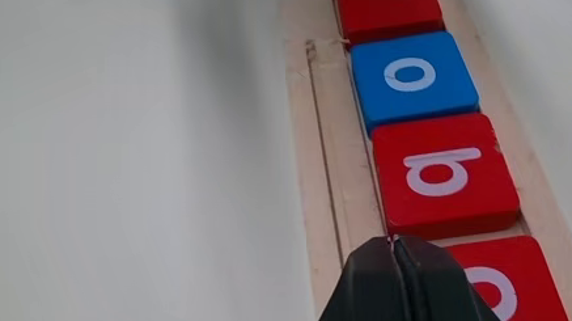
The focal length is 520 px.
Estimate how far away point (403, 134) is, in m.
0.129
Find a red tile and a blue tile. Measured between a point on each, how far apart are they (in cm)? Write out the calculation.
Red tile: at (507, 270), depth ≈ 10.4 cm
Blue tile: at (410, 77), depth ≈ 14.0 cm
Offset across the image ≈ 5.0 cm
Depth offset = 14.0 - 10.4 = 3.6 cm
Total distance = √(offset across the image² + depth offset²) = √(5.0² + 3.6²) = 6.2 cm
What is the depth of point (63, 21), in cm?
19.2
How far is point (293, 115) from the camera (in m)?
0.148
